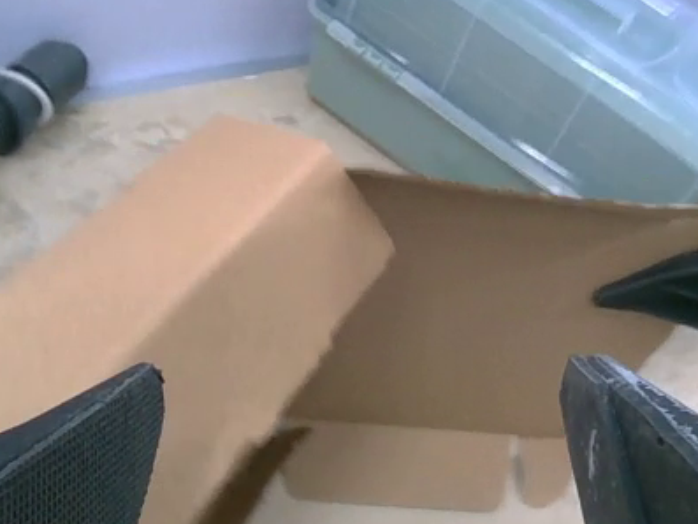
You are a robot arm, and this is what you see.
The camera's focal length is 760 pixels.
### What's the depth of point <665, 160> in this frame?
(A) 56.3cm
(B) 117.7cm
(A) 56.3cm

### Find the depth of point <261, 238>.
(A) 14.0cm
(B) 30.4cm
(B) 30.4cm

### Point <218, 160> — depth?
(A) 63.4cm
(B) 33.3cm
(B) 33.3cm

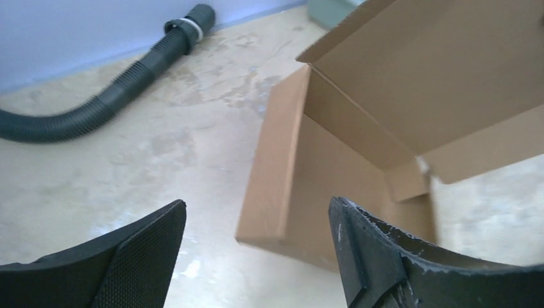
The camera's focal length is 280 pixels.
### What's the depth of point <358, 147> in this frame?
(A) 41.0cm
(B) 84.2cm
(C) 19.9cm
(A) 41.0cm

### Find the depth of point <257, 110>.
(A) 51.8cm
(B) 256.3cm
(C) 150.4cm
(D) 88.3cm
(A) 51.8cm

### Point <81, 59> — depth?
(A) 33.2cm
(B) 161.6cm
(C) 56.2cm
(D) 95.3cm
(C) 56.2cm

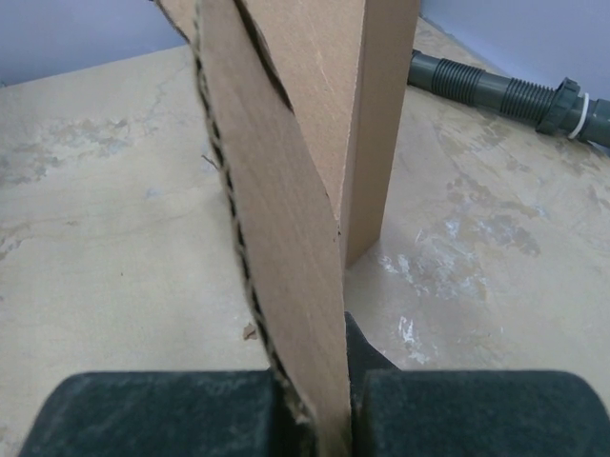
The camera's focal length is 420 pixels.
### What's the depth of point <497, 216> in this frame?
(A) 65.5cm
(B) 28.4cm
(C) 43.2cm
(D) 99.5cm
(C) 43.2cm

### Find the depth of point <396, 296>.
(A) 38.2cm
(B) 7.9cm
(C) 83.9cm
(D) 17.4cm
(A) 38.2cm

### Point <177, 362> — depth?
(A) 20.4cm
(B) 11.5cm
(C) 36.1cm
(C) 36.1cm

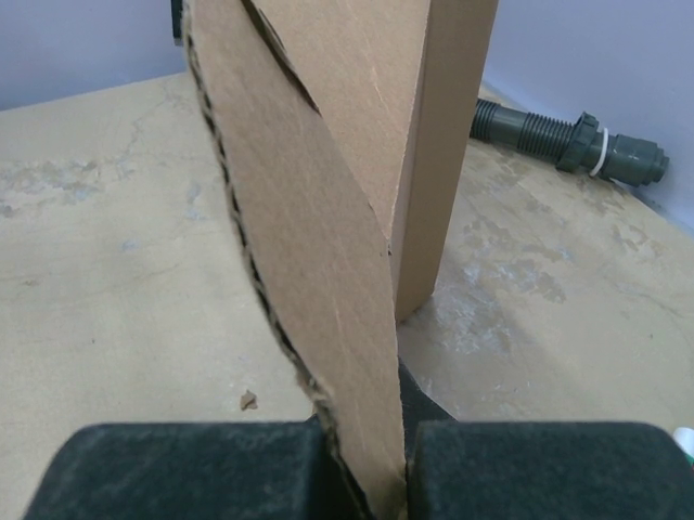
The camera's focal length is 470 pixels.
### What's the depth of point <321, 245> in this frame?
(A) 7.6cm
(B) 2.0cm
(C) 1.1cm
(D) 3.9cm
(A) 7.6cm

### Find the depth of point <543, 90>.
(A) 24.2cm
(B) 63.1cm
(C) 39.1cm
(B) 63.1cm

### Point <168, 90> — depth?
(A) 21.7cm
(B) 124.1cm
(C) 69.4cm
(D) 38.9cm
(C) 69.4cm

